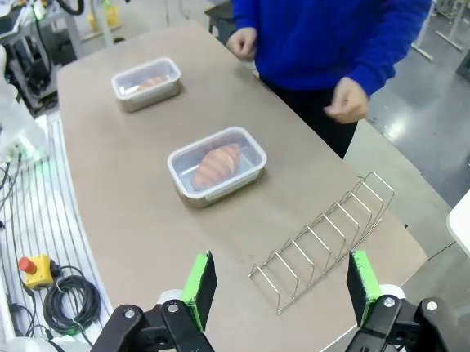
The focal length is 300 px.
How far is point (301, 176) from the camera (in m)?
0.663
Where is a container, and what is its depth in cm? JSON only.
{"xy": [184, 160], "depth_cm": 63.9}
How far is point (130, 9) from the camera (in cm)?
315.9
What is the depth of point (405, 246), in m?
0.568
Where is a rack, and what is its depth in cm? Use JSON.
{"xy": [293, 268], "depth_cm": 53.6}
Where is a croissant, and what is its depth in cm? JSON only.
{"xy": [218, 164], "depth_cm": 64.8}
